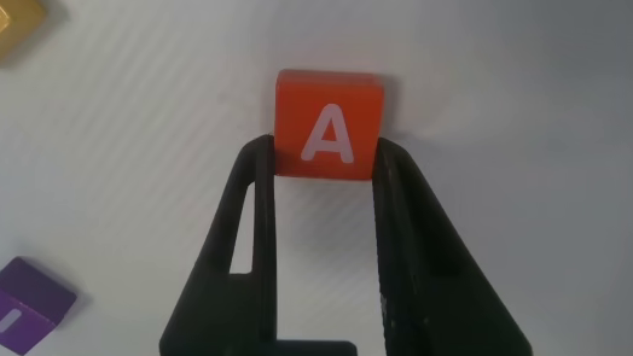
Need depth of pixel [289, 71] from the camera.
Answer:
117 millimetres
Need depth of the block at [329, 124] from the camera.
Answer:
114 millimetres
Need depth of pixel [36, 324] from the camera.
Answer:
148 millimetres
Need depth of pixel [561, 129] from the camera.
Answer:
132 millimetres
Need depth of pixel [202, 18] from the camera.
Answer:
112 millimetres
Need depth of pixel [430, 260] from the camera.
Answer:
89 millimetres
